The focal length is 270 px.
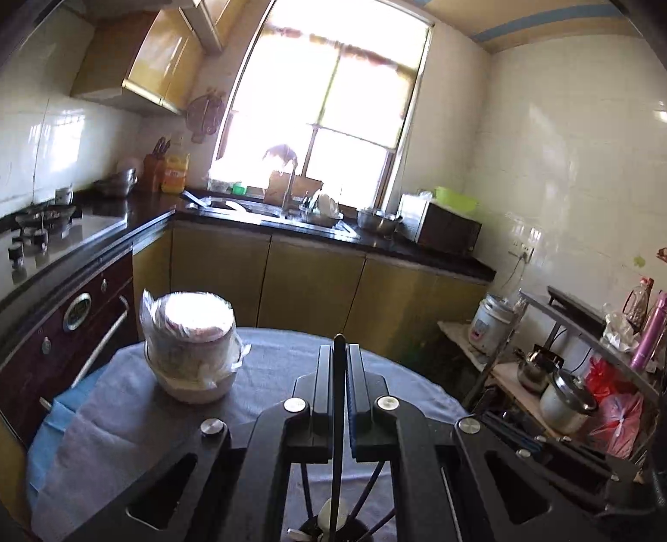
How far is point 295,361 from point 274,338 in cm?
9.7

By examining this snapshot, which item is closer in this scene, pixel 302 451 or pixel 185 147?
pixel 302 451

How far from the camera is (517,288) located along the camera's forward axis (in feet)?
4.00

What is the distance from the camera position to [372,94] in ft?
4.87

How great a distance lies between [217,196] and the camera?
1426 mm

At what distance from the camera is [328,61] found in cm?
133.6

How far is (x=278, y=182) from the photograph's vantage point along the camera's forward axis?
147.8 cm

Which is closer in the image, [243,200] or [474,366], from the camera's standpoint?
[474,366]

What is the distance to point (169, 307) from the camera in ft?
1.20

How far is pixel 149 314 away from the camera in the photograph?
340mm

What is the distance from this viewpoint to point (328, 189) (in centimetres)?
170.0

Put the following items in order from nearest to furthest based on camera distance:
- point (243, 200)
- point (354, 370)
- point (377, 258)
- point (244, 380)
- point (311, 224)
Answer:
point (354, 370) → point (244, 380) → point (377, 258) → point (311, 224) → point (243, 200)

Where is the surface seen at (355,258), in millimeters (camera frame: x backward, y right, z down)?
(-1181, 97, -54)

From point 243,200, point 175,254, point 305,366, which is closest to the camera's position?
point 305,366

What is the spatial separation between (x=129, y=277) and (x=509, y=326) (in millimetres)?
1215

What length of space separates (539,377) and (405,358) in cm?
88.9

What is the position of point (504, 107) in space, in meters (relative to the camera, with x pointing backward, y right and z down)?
(-1.361, 1.239, -1.220)

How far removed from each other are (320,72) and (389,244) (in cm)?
121.0

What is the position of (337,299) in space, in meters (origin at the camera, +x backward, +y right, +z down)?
(-1.231, 0.017, 0.130)

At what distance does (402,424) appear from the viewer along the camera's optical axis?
69 mm

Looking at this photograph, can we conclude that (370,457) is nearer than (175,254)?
Yes

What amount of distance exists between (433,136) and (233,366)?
6.081ft

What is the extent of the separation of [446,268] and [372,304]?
44.5 centimetres
